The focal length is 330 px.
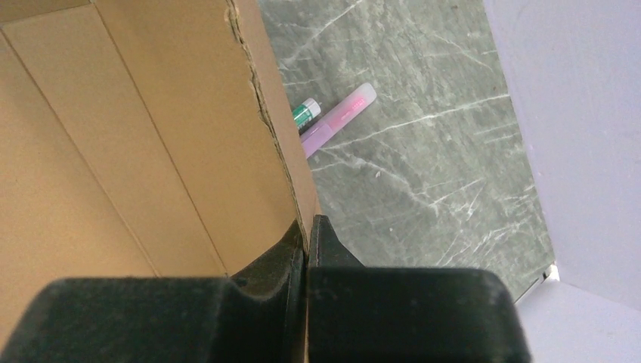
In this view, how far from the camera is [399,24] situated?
1.307ft

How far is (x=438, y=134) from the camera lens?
0.44 m

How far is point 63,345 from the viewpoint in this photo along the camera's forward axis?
29mm

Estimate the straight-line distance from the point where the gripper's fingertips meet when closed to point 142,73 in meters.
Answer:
0.20

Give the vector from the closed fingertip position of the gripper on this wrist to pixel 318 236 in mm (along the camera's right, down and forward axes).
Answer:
(3, 0, -39)

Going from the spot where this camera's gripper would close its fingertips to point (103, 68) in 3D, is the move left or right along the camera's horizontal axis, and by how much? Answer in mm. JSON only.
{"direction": "left", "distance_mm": 170}

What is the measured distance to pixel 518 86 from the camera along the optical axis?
1.575 feet

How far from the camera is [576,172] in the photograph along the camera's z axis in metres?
0.48

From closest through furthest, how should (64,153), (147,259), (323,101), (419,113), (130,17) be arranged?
(130,17) → (64,153) → (147,259) → (323,101) → (419,113)

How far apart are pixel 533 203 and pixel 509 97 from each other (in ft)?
0.61

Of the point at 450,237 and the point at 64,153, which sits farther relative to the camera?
the point at 450,237

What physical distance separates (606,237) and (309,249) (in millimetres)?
589

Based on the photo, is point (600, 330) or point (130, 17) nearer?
point (130, 17)

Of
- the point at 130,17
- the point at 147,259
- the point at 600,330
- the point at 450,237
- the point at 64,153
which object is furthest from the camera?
the point at 600,330

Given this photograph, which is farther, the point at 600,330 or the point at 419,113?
the point at 600,330

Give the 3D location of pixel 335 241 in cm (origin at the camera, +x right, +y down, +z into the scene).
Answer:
(0.3, 2.0, 10.5)

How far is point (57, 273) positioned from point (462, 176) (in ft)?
1.57

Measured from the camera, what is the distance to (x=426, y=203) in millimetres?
451

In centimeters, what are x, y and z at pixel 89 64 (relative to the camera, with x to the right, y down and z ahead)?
(-18.4, -9.0, 25.2)

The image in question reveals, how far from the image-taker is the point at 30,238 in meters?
0.27

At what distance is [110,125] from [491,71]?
47.6 cm

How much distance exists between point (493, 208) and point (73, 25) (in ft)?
1.78

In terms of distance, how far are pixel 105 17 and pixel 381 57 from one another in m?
0.28

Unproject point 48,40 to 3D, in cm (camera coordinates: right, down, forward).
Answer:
(-20.5, -10.3, 24.0)

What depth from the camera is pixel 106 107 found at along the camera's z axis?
0.27 m

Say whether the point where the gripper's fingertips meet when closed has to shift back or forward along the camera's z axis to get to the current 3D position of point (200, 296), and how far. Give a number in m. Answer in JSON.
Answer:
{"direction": "back", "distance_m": 0.117}

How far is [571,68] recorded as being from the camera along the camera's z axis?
0.41m
